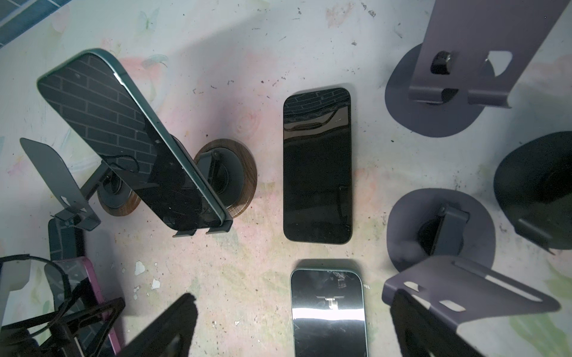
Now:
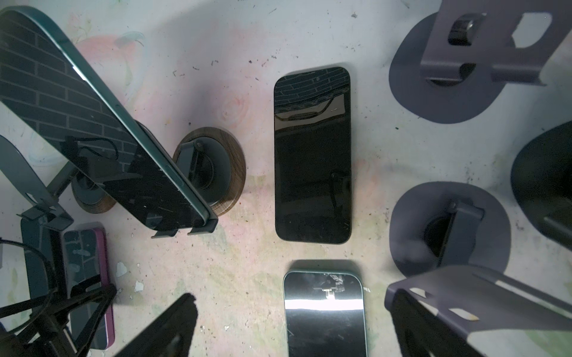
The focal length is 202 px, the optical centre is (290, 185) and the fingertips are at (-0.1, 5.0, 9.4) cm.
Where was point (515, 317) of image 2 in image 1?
[497, 305]
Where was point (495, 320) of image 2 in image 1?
[480, 309]
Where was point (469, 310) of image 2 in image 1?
[457, 301]
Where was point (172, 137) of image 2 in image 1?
[191, 147]
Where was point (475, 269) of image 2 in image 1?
[458, 260]
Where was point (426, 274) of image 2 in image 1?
[415, 266]
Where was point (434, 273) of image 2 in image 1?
[422, 264]
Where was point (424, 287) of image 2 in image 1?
[417, 281]
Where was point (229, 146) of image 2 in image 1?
[243, 156]
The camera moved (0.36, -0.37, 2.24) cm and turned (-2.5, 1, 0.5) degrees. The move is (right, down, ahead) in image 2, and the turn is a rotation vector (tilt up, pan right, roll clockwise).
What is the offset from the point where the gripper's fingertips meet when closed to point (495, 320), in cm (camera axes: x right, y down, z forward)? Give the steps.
In image 1: (480, 309)
Lens distortion: small
With the camera's turn undone = (480, 309) rotated by (2.5, -1, -0.5) degrees = (470, 294)
Disparity in y = 294 - 320 = -26 px
Pixels from centre = 294 - 185 = 109 px
Depth = (focal length · move down - pixels from centre · move ahead) / disparity = (202 · (-0.37) - 109 · 2.24) / (-26) = (-74.74 - 244.16) / (-26) = -318.9 / (-26) = 12.3 cm
Right of the camera ≈ 12.6 cm
Down from the camera ≈ 7.7 cm
From the fingertips = (right, down, depth) - fingertips = (12.6, 7.7, 12.3) - (-0.1, 5.0, 9.4) = (12.7, 2.7, 2.9) cm
If I closed now, would that point be between the fingertips? no
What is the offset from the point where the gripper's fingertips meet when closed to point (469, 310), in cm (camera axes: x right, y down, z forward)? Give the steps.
In image 1: (457, 301)
Lens distortion: small
With the camera's turn undone = (457, 301) rotated by (2.5, -1, -0.5) degrees = (448, 287)
Disparity in y = 287 - 310 = -23 px
Pixels from centre = 287 - 185 = 102 px
Depth = (focal length · move down - pixels from centre · move ahead) / disparity = (202 · (-0.37) - 102 · 2.24) / (-23) = (-74.74 - 228.48) / (-23) = -303.22 / (-23) = 13.2 cm
Right of the camera ≈ 11.8 cm
Down from the camera ≈ 7.6 cm
From the fingertips = (right, down, depth) - fingertips = (11.8, 7.6, 13.2) - (-0.1, 5.0, 9.4) = (11.9, 2.6, 3.8) cm
If I closed now, would that point be between the fingertips? no
